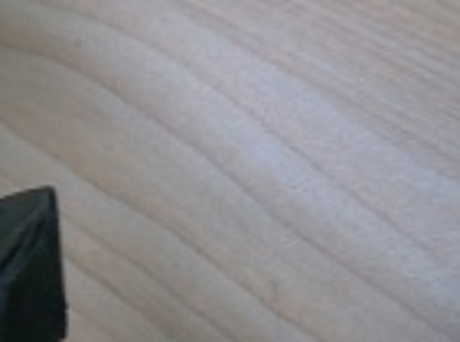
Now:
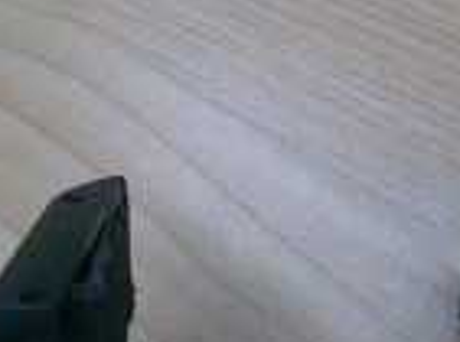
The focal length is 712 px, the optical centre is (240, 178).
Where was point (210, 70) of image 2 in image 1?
[272, 32]
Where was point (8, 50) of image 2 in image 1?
[75, 14]
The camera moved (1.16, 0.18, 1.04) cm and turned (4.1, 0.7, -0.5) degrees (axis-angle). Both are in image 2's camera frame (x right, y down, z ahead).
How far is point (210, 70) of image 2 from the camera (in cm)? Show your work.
In image 1: (272, 32)
Lens distortion: small
With the camera's turn undone = (272, 32) rotated by (-4.1, -0.7, 0.5) degrees = (264, 85)
Parallax in x = 264 − 210 = 54 px
Pixels from centre = 264 − 240 = 24 px
Depth = (focal length × move right − pixels from centre × move ahead) ÷ parallax = (712 × 1.16 − 24 × 1.04) ÷ 54 = (825.92 − 24.96) ÷ 54 = 800.96 ÷ 54 = 14.8 cm
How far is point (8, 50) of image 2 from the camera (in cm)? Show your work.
In image 1: (75, 14)
Lens distortion: small
With the camera's turn undone = (75, 14) rotated by (-4.1, -0.7, 0.5) degrees = (69, 65)
Parallax in x = 69 − 8 = 61 px
Pixels from centre = 69 − 240 = -171 px
Depth = (focal length × move right − pixels from centre × move ahead) ÷ parallax = (712 × 1.16 − (-171) × 1.04) ÷ 61 = (825.92 − (-177.84)) ÷ 61 = 1003.76 ÷ 61 = 16.5 cm
